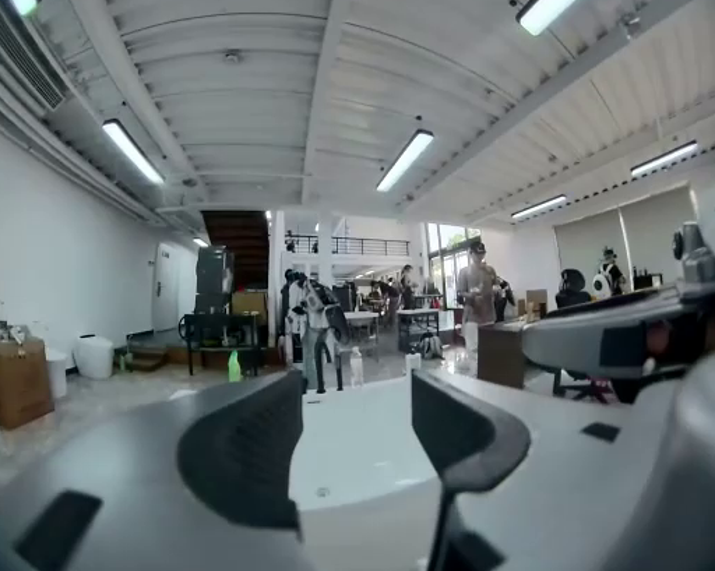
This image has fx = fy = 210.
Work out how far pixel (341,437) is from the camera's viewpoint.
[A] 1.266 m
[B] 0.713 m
[B] 0.713 m
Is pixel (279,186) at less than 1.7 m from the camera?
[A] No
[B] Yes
[A] No
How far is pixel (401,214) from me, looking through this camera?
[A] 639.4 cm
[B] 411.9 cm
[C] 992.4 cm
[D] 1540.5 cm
[B] 411.9 cm
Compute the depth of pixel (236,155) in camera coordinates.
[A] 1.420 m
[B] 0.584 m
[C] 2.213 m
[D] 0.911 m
[C] 2.213 m
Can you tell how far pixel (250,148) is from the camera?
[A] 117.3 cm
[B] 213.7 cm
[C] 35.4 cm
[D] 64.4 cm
[B] 213.7 cm
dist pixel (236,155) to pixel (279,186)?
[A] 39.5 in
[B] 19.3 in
[A] 39.5 in
